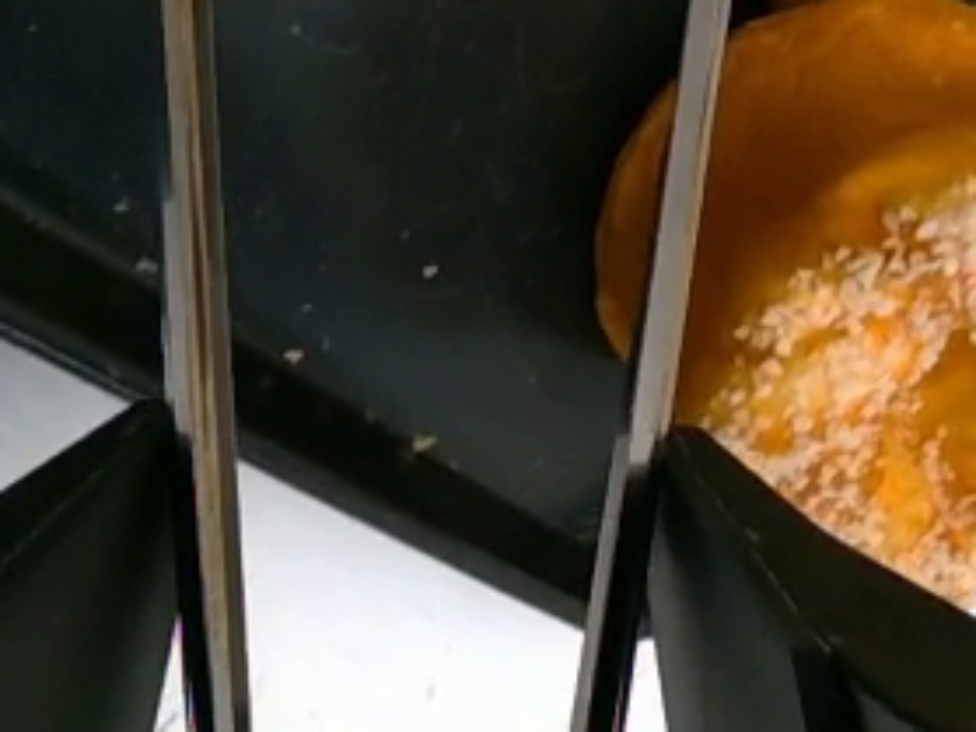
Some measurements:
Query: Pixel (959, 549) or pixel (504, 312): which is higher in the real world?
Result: Pixel (959, 549).
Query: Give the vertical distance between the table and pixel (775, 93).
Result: Approx. 3 cm.
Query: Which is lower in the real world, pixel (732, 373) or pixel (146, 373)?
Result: Pixel (146, 373).
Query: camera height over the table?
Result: Approx. 20 cm.
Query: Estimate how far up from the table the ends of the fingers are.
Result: Approx. 10 cm.
